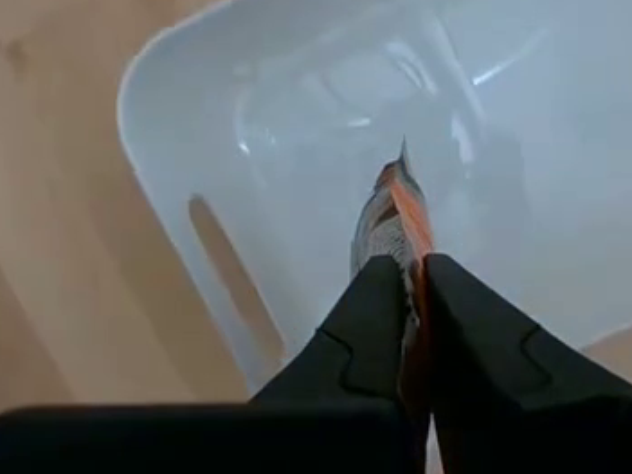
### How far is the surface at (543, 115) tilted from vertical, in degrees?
88°

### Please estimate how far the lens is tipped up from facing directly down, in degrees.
14°

